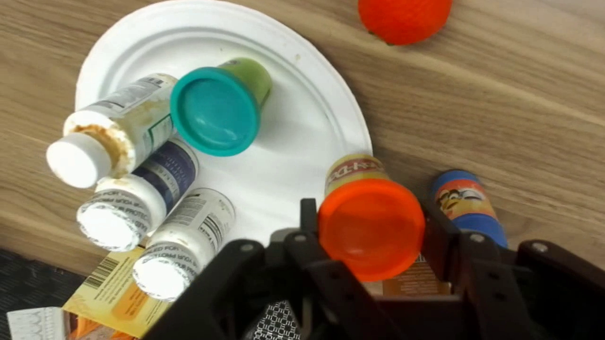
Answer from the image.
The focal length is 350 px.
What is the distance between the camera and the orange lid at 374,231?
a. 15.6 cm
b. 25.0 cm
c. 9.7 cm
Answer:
a
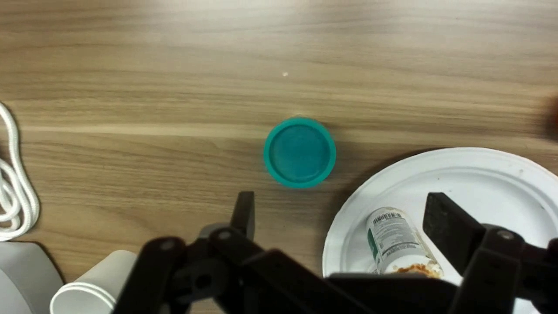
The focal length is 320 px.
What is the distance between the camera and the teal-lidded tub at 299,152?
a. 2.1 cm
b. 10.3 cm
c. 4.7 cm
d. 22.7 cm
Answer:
d
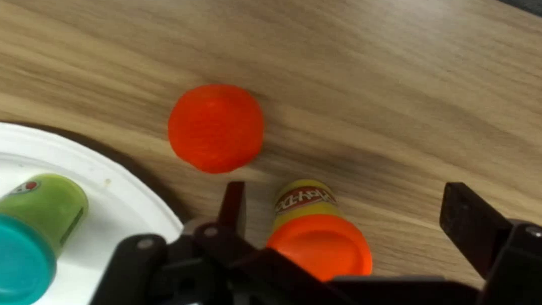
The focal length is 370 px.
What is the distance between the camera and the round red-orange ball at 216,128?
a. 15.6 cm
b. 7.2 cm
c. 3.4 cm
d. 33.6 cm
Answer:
a
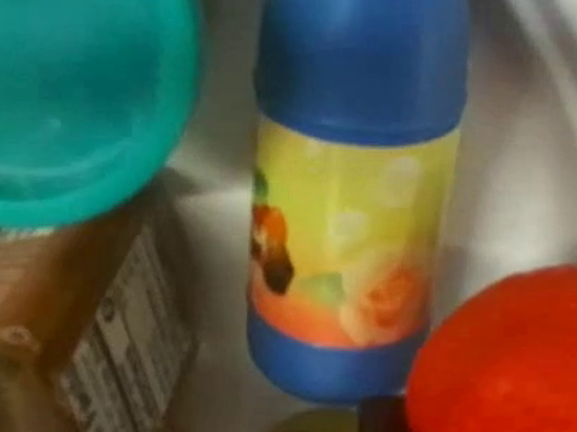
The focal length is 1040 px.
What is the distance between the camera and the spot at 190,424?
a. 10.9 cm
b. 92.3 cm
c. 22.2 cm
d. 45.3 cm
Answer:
c
